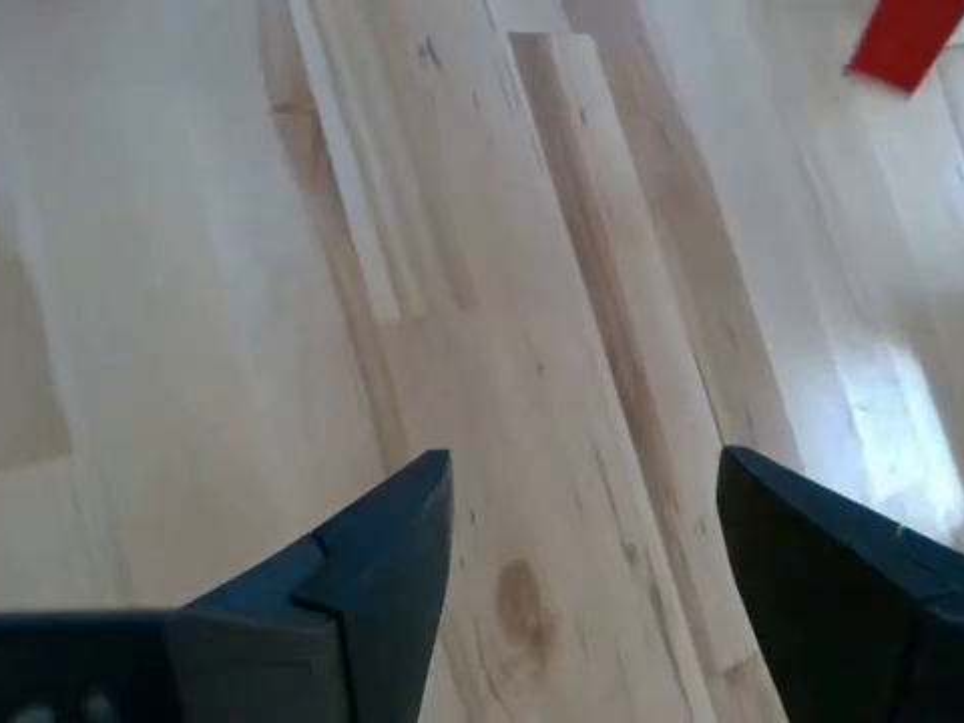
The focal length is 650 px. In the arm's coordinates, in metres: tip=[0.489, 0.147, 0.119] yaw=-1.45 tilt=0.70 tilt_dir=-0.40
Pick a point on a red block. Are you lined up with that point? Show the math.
Red block: at (906, 41)
Spot straight below the gripper: (417, 497)
Gap right in the picture ~ 0.150 m
Gap up in the picture ~ 0.161 m
Picture right, in the arm's axes = (cos(yaw), sin(yaw)) = (cos(-1.45), sin(-1.45)) = (0.121, -0.993)
Picture up, in the arm's axes = (-sin(yaw), cos(yaw)) = (0.993, 0.121)
Move = gap right * picture right + gap up * picture up = 0.150 * (0.121, -0.993) + 0.161 * (0.993, 0.121) = (0.178, -0.129) m
Target = tip + move = (0.489, 0.147) + (0.178, -0.129) = (0.667, 0.018) m
Distance to move = sqrt(0.178**2 + (-0.129)**2) = 0.220 m
Lined up (within 0.02 m)? 0.220 >= 0.02, so no
